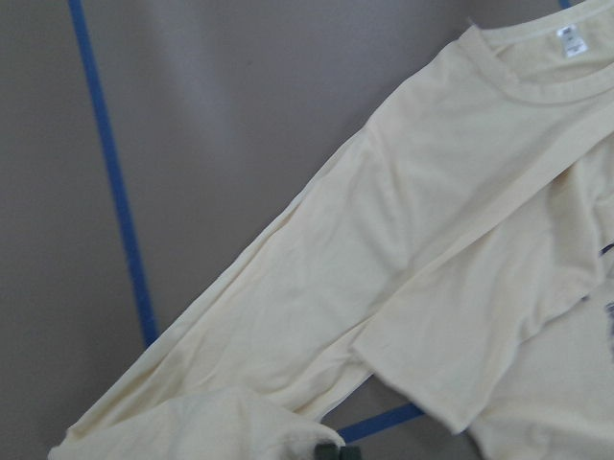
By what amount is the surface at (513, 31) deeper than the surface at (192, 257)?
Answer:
0.058m
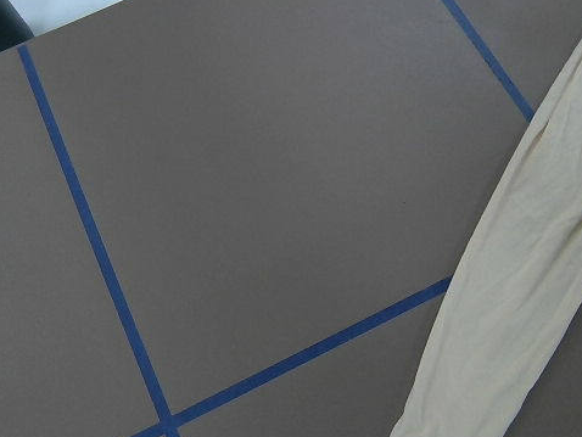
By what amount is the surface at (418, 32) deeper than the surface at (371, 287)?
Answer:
0.077m
